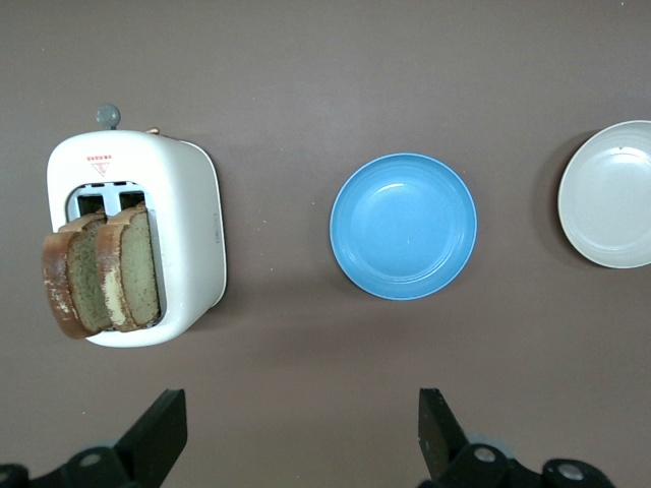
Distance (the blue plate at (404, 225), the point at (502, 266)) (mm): 158
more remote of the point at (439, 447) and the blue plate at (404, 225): blue plate at (404, 225)
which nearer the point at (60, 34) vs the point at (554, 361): point at (60, 34)
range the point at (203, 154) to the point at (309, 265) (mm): 207
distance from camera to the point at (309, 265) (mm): 560
